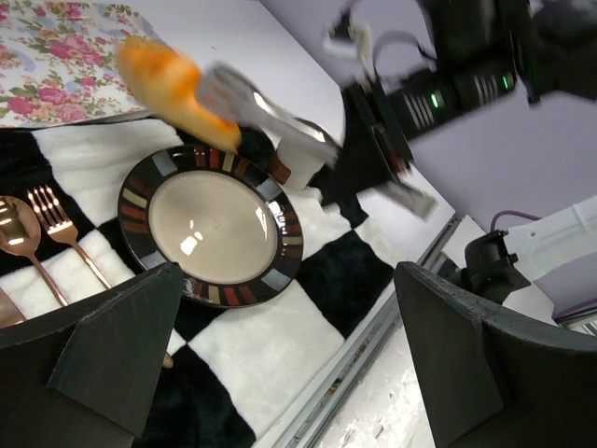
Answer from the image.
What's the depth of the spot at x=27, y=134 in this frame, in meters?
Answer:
0.369m, roughly.
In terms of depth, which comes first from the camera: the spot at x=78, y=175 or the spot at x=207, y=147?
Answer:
The closer one is the spot at x=78, y=175.
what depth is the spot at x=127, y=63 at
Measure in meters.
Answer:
Around 0.364m.
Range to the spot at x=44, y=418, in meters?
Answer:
0.071m, roughly.
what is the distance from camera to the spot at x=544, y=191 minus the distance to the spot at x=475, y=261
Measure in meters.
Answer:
The gap is 0.197m.
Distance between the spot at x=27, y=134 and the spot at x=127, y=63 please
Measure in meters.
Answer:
Just about 0.127m.
